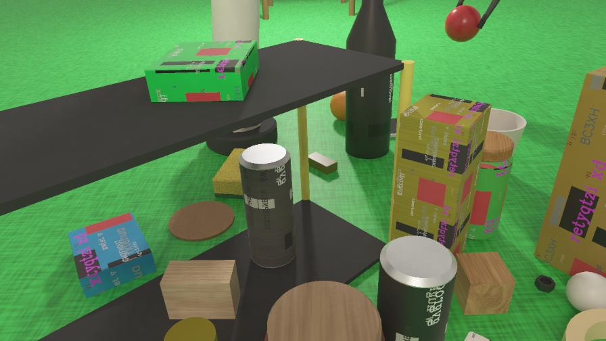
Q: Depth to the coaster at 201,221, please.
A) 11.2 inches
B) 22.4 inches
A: B)
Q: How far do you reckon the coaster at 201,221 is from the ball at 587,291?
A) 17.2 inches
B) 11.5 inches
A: A)
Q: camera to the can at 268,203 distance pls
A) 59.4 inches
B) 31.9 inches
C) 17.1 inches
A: C)
